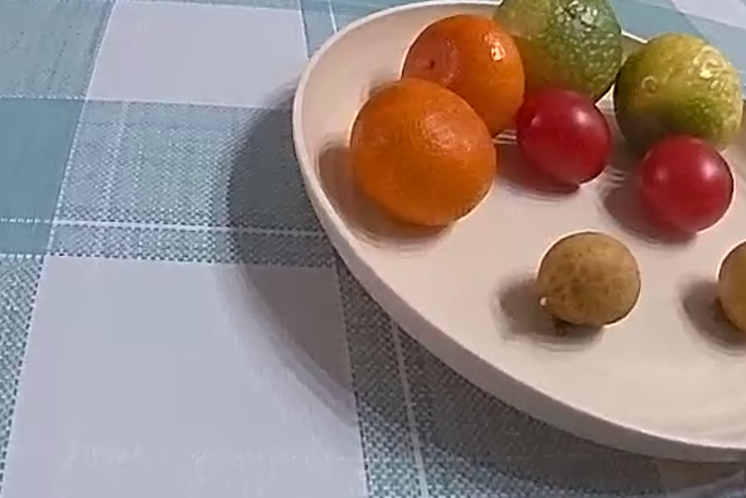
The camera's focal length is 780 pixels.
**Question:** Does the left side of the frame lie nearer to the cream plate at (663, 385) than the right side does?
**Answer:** no

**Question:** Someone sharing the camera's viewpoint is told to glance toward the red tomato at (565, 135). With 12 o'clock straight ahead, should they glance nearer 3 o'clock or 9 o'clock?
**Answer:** 3 o'clock

